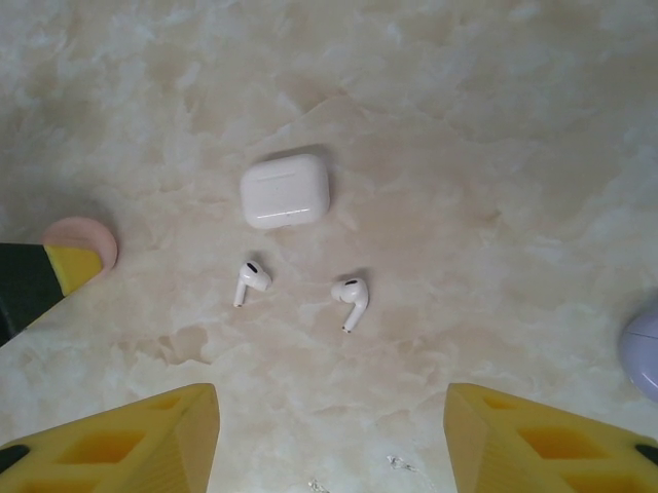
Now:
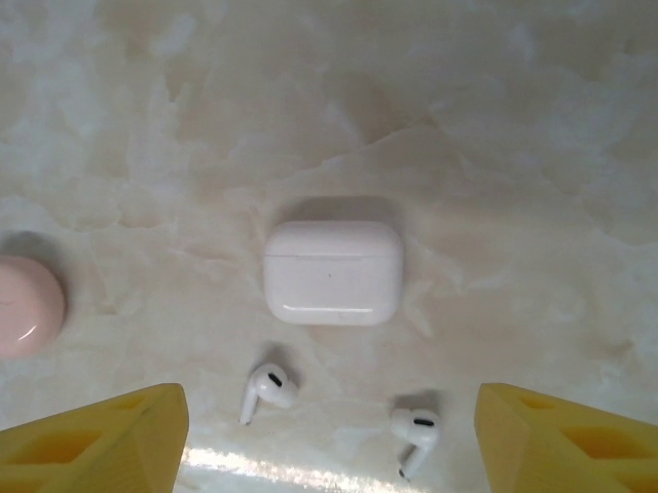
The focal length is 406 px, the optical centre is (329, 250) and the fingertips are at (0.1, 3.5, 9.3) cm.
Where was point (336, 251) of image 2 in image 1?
[280, 172]
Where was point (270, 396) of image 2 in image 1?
[251, 282]
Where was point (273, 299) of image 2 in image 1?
[247, 212]
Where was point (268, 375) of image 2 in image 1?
[247, 264]
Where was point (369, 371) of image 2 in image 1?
[318, 260]
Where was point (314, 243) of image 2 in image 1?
[267, 171]
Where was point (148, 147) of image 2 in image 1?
[175, 142]
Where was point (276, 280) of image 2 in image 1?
[246, 199]
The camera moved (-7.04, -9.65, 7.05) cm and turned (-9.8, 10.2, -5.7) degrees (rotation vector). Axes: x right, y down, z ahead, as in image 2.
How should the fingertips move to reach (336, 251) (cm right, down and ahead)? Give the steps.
Match in image 1: (280, 172)
Lens distortion: small
With the camera's turn undone = (280, 172) rotated by (9.8, -10.2, 5.7) degrees = (212, 83)
Disparity in y = 83 - 251 = -168 px
Pixels from centre = 83 - 250 = -167 px
Depth = (focal length * move down - pixels from centre * move ahead) / disparity = (406 * (-9.65) - (-167) * 7.05) / (-168) = (-3917.9 - (-1177.35)) / (-168) = -2740.55 / (-168) = 16.3 cm
Right of the camera = (x - centre x) * depth / focal length = (336 - 329) * 16.3 / 406 = 0.3 cm
Down from the camera = (y - centre y) * depth / focal length = (251 - 250) * 16.3 / 406 = 0.0 cm
Offset = (right, down, depth) - fingertips = (0.3, 0.0, 16.3) - (0.1, 3.5, 9.3) = (0.2, -3.5, 7.0) cm
Between the fingers? no
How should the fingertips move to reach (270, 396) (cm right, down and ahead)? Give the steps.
Match in image 1: (251, 282)
Lens distortion: small
With the camera's turn undone = (251, 282) rotated by (9.8, -10.2, 5.7) degrees = (173, 200)
Disparity in y = 200 - 396 = -196 px
Pixels from centre = 200 - 250 = -50 px
Depth = (focal length * move down - pixels from centre * move ahead) / disparity = (406 * (-9.65) - (-50) * 7.05) / (-196) = (-3917.9 - (-352.5)) / (-196) = -3565.4 / (-196) = 18.2 cm
Right of the camera = (x - centre x) * depth / focal length = (270 - 329) * 18.2 / 406 = -2.6 cm
Down from the camera = (y - centre y) * depth / focal length = (396 - 250) * 18.2 / 406 = 6.5 cm
Offset = (right, down, depth) - fingertips = (-2.6, 6.5, 18.2) - (0.1, 3.5, 9.3) = (-2.7, 3.0, 8.9) cm
Between the fingers? no
